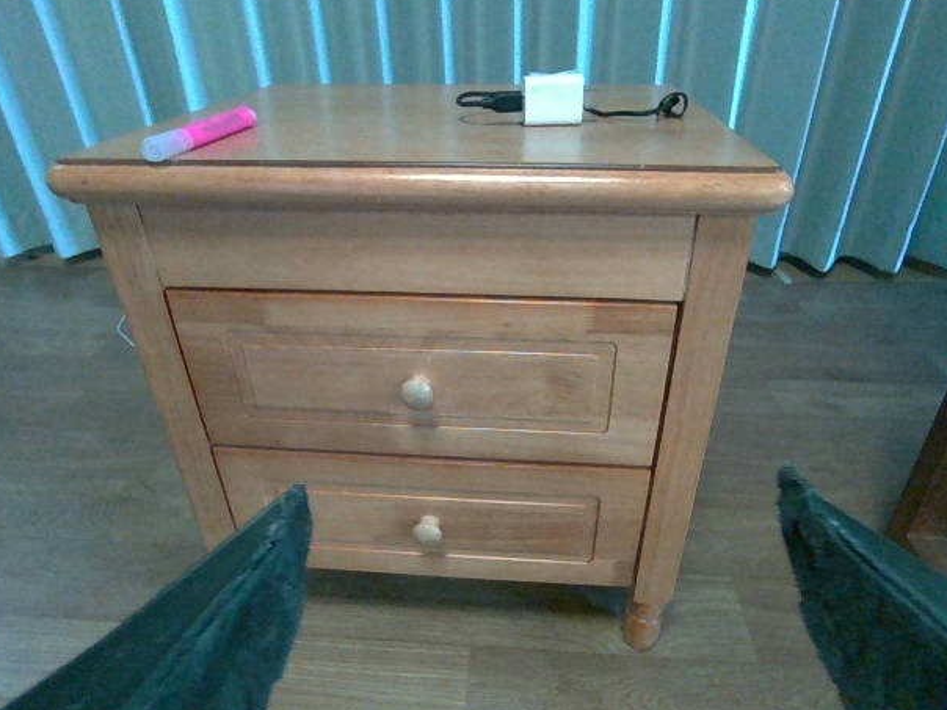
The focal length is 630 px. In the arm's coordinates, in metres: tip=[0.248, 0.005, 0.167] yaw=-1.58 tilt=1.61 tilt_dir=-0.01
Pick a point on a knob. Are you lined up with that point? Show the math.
Knob: at (417, 391)
Going straight down, the gripper lands: below the picture
Gap right in the picture ~ -0.064 m
Gap up in the picture ~ 0.319 m
Picture right, in the arm's axes = (cos(yaw), sin(yaw)) = (cos(-1.58), sin(-1.58)) = (-0.009, -1.000)
Picture up, in the arm's axes = (-sin(yaw), cos(yaw)) = (1.000, -0.009)
Move = gap right * picture right + gap up * picture up = -0.064 * (-0.009, -1.000) + 0.319 * (1.000, -0.009) = (0.320, 0.061) m
Target = tip + move = (0.248, 0.005) + (0.320, 0.061) = (0.568, 0.066) m
Length of the move = sqrt(0.320**2 + 0.061**2) = 0.326 m
Lined up (within 0.02 m)? 0.326 >= 0.02, so no
